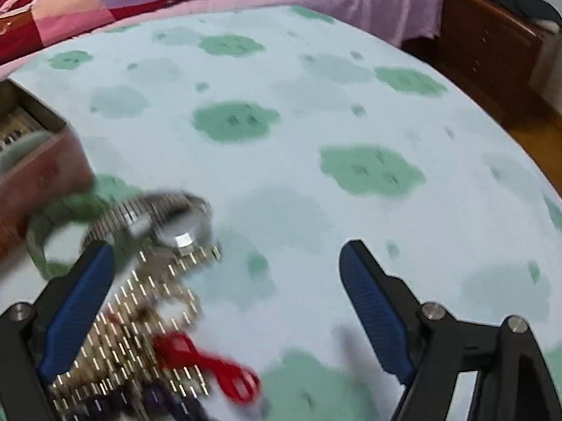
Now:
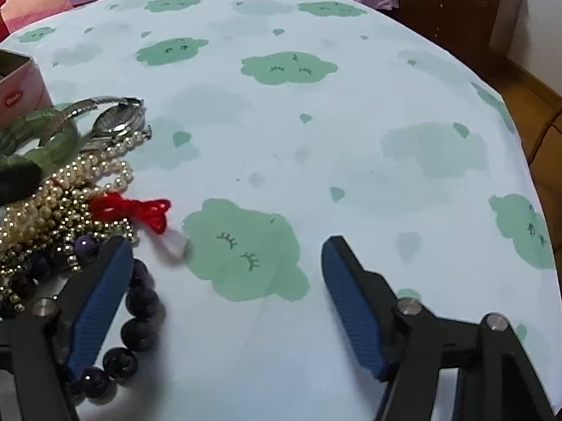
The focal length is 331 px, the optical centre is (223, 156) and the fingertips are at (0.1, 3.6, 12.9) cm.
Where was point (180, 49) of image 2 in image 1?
[247, 122]
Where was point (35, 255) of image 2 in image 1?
[96, 397]
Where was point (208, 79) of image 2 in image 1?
[282, 176]
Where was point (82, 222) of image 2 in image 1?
[147, 369]
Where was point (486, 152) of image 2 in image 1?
[549, 295]
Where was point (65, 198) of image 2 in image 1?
[125, 337]
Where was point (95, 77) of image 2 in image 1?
[145, 145]
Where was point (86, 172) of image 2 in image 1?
[147, 300]
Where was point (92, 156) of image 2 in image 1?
[152, 279]
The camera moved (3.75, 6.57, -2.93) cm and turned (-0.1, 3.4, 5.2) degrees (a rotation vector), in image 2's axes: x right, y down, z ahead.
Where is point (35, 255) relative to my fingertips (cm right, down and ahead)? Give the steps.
Same point in image 1: (96, 397)
Lens distortion: too large to triangulate
Estimated depth: about 13.7 cm
Right of the camera: about -9.2 cm
Down from the camera: about 4.8 cm
From the fingertips = (right, down, depth) - fingertips = (-9.2, 4.8, 13.7) - (0.1, 3.6, 12.9) = (-9.3, 1.2, 0.8) cm
Would closing now pinch that exact spot? no
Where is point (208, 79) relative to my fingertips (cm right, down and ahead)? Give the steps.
Same point in image 1: (282, 176)
Lens distortion: small
Corrected for the turn = (282, 176) rotated by (0.1, -3.4, -5.2) degrees = (263, 171)
Parallax in y = 171 - 79 = 92 px
Pixels from centre = 171 - 156 = 15 px
Depth = (focal length * move down - pixels from centre * move ahead) / parallax = (331 * 6.57 - 15 * (-2.93)) / 92 = (2174.67 - (-43.95)) / 92 = 2218.62 / 92 = 24.1 cm
Right of the camera = (x - centre x) * depth / focal length = (208 - 223) * 24.1 / 331 = -1.1 cm
Down from the camera = (y - centre y) * depth / focal length = (79 - 156) * 24.1 / 331 = -5.6 cm
From the fingertips = (right, down, depth) - fingertips = (-1.1, -5.6, 24.1) - (0.1, 3.6, 12.9) = (-1.2, -9.2, 11.2) cm
Would closing now pinch that exact spot? no
